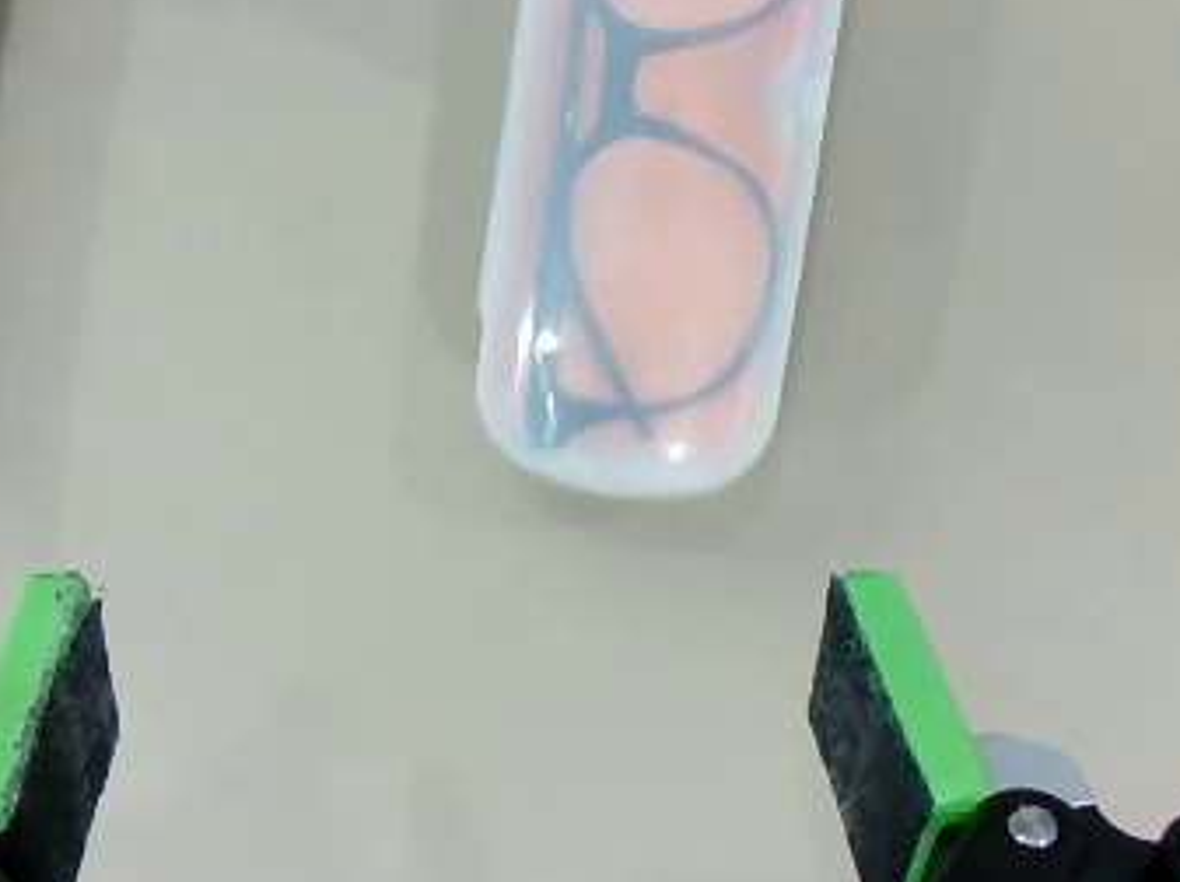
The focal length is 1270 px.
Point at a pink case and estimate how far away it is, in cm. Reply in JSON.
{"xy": [681, 57], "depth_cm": 25.8}
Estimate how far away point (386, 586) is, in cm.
28.3
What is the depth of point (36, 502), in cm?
28.1
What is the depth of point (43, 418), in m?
0.277
